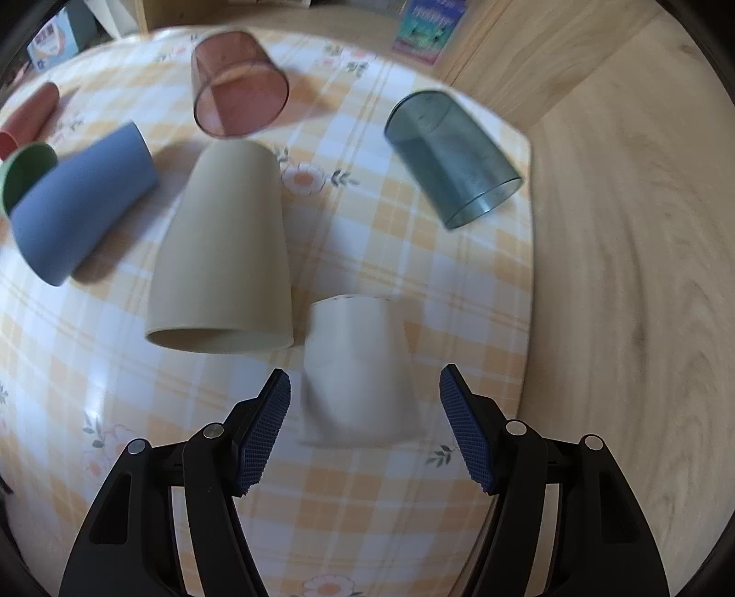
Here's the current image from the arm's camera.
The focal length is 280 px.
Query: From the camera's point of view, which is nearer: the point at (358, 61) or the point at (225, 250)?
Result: The point at (225, 250)
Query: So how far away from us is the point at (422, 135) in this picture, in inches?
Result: 6.3 inches
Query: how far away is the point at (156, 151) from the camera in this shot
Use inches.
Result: 6.1 inches
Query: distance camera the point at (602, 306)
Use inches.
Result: 5.7 inches
